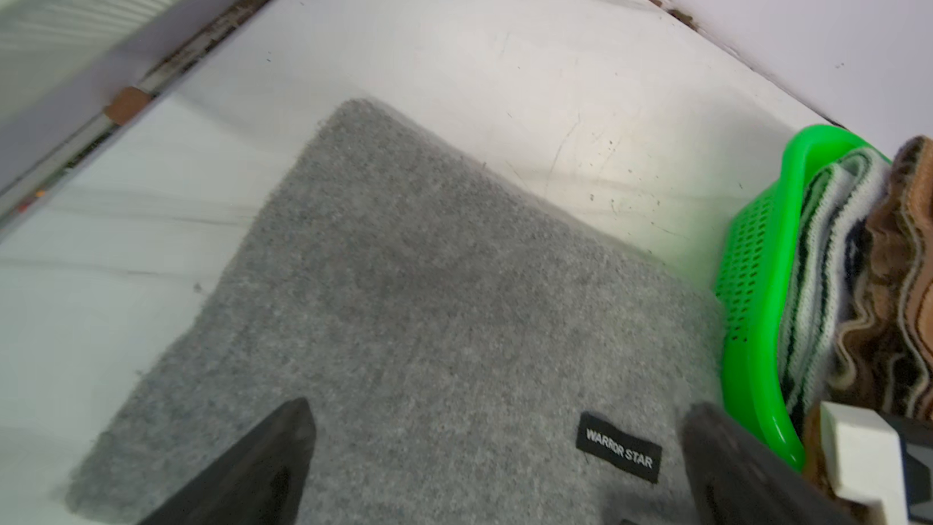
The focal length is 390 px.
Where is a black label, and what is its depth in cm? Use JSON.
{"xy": [628, 452], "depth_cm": 22.1}
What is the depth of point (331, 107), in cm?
28.2
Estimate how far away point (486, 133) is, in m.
0.313
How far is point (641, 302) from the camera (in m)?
0.260
